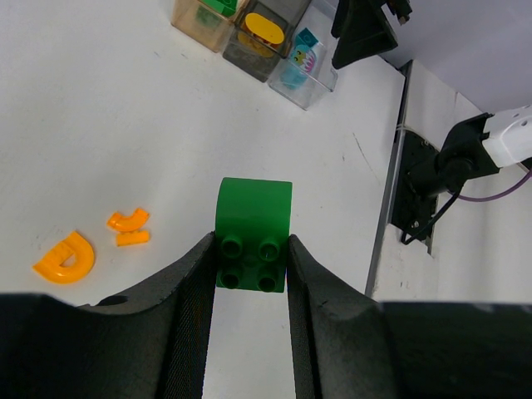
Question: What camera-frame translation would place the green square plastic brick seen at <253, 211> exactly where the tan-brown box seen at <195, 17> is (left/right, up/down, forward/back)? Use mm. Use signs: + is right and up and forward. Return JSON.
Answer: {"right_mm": -86, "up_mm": 246, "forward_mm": 286}

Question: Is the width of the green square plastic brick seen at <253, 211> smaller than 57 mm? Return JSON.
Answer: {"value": true}

